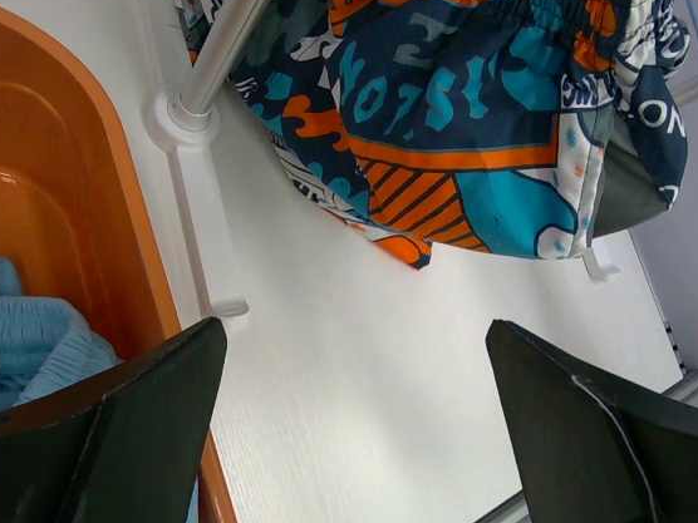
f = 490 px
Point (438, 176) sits 0.261 m from the camera.
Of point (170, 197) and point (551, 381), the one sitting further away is point (170, 197).
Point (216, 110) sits 0.428 m from the camera.
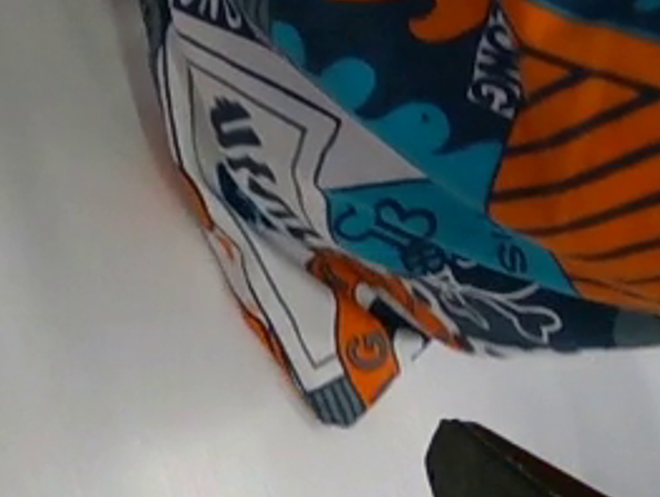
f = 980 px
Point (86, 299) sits 0.426 m from the camera.
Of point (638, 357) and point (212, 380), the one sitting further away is point (638, 357).
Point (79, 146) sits 0.444 m from the camera.
